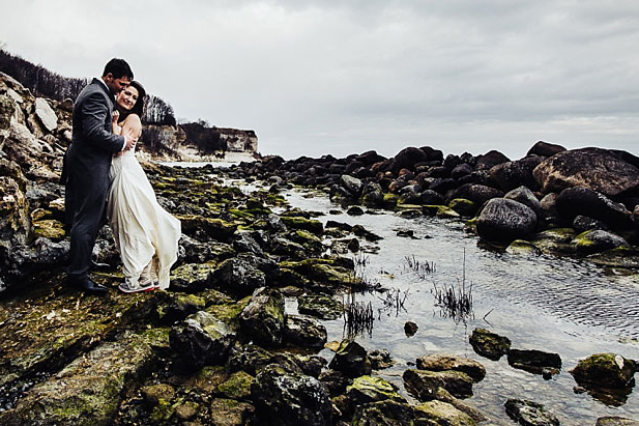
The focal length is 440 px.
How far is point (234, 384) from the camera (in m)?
3.994
